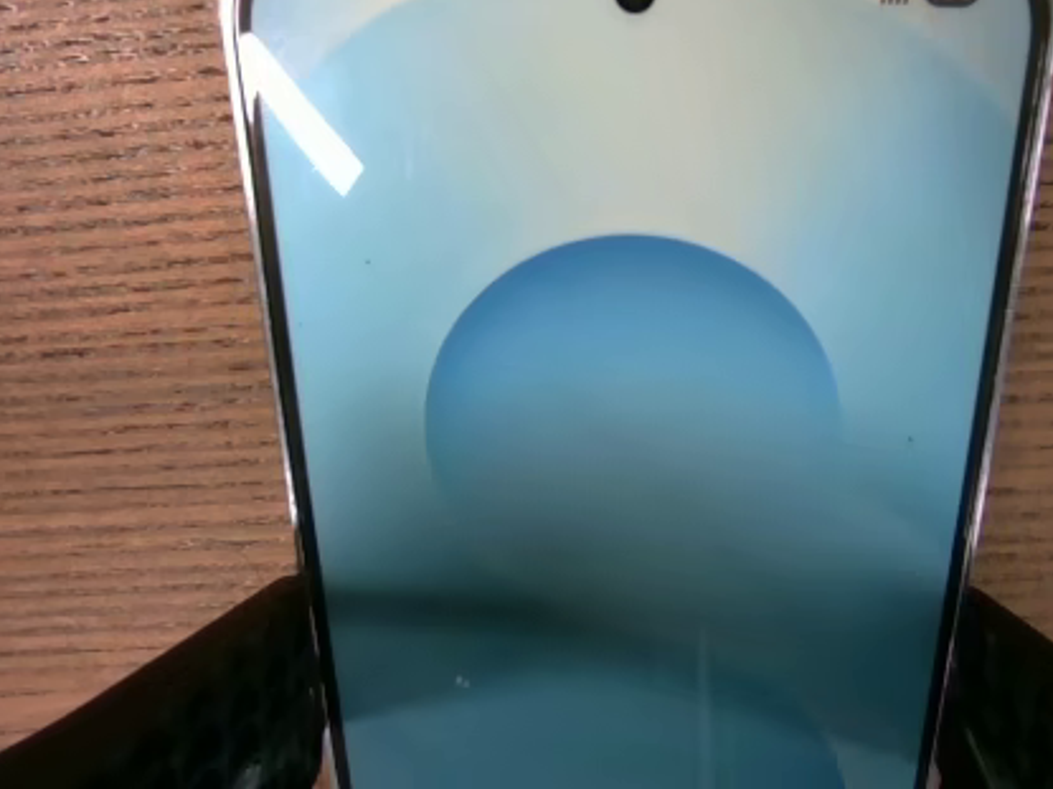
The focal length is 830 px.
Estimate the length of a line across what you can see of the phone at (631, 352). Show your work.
Physical size ~ 7.0 cm
Edge pixels: (272, 352), (1000, 352)
Size in pixels = 1000 - 272 = 728 px
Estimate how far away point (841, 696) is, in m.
0.090
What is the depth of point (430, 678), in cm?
9.0
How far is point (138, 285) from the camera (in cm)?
8.6
